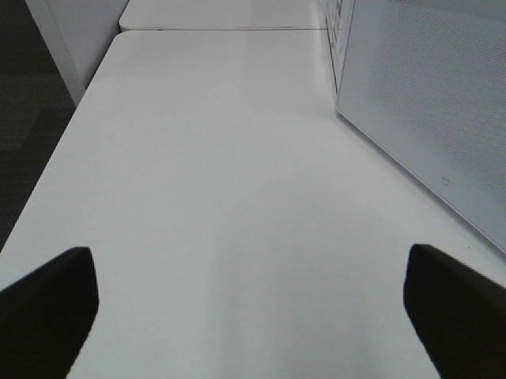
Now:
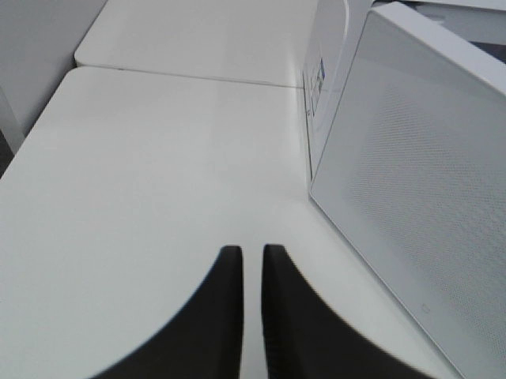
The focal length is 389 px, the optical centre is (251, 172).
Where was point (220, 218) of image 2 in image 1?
[256, 136]
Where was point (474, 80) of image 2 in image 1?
out of view
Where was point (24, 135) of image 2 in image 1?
[84, 88]
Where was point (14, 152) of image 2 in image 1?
[77, 103]
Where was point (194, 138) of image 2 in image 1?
[229, 78]
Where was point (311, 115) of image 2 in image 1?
[334, 45]
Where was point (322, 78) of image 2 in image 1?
[340, 2]
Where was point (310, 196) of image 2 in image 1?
[337, 112]
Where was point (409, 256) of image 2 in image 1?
[427, 136]
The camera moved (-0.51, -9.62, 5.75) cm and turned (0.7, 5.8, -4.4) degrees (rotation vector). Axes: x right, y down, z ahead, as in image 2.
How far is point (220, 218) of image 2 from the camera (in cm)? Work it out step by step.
In image 1: (256, 136)
Lens distortion: small
With the camera's turn undone = (256, 136) rotated by (-0.7, -5.8, 4.4) degrees = (219, 140)
Shift in y = 140 - 218 = -78 px
Pixels from centre = 140 - 172 = -32 px
Depth = (focal length * move down - pixels from centre * move ahead) / shift = (389 * (-9.62) - (-32) * 5.75) / (-78) = (-3742.18 - (-184)) / (-78) = -3558.18 / (-78) = 45.6 cm
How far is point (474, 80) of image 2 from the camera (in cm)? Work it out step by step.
In image 1: out of view, so can't triangulate
Depth ~ 25.0 cm
